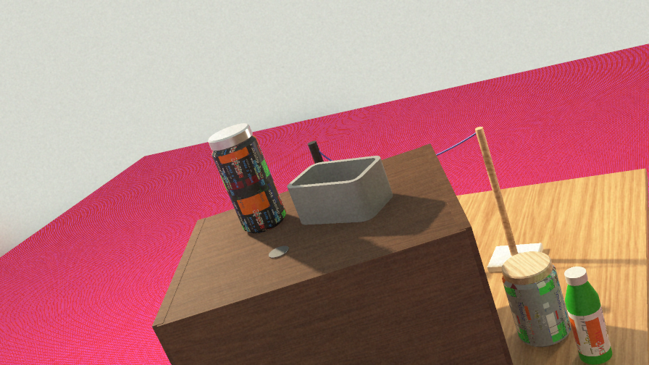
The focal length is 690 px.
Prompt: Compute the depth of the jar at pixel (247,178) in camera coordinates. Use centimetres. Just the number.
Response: 87.1

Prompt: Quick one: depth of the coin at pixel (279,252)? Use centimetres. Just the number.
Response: 82.1

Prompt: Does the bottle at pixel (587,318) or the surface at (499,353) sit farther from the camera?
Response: bottle at pixel (587,318)

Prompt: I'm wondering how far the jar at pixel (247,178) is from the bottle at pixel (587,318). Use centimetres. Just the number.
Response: 52.4

